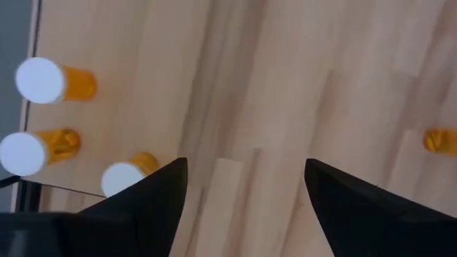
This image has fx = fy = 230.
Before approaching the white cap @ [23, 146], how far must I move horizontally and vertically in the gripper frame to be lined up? left: 21.8 cm, down: 3.8 cm
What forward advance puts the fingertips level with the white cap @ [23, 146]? roughly 11.3 cm
